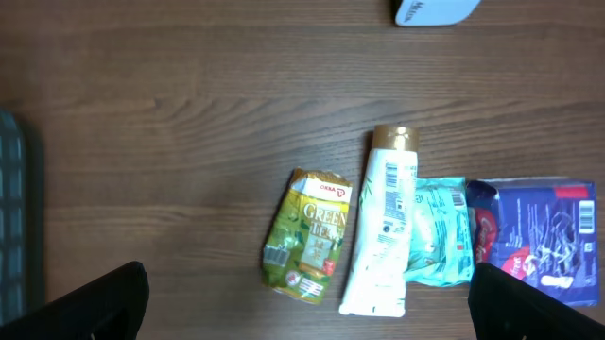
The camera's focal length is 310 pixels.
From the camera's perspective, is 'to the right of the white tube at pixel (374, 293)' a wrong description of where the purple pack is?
no

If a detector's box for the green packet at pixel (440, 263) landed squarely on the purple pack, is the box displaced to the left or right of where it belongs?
right

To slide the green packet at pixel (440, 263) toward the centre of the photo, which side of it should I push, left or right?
right

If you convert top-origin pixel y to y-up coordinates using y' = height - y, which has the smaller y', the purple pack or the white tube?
the white tube

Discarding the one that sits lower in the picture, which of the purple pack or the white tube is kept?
the purple pack

